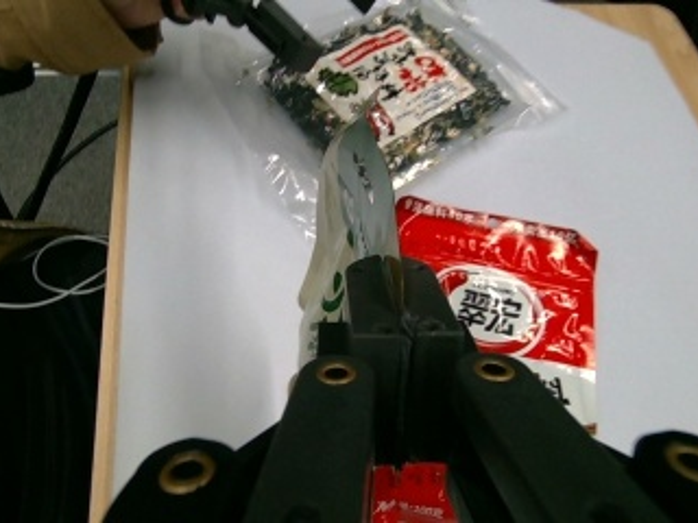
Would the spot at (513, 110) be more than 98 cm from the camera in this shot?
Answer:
no
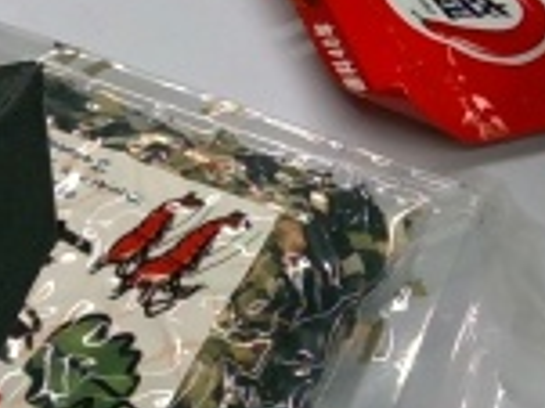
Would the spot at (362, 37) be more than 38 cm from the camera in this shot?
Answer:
no
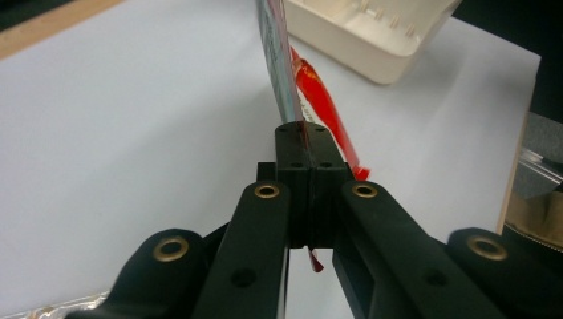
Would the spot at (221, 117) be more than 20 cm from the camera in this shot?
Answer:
yes
